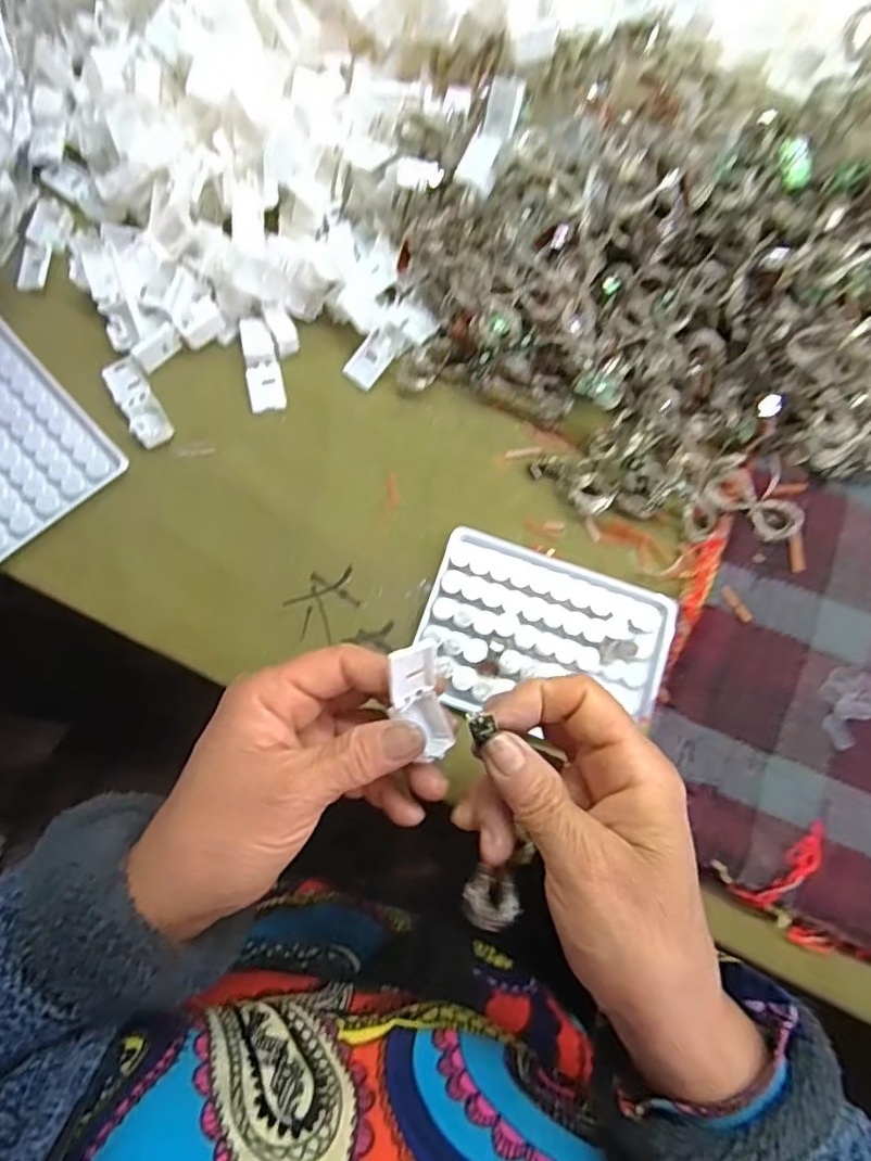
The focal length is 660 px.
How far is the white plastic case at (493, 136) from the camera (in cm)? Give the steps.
Edge pixels: (516, 78), (469, 188)
True size ~ 6.3 cm
Apparent size = sqrt((516 - 469)**2 + (188 - 78)**2) = 120 px
Depth = focal length * true size / apparent size = 660 * 6.3 / 120 = 34.6 cm
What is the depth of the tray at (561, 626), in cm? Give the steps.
Edge pixels: (425, 605), (660, 688)
True size ~ 13.2 cm
Apparent size = sqrt((660 - 425)**2 + (688 - 605)**2) = 249 px
Depth = focal length * true size / apparent size = 660 * 13.2 / 249 = 35.0 cm
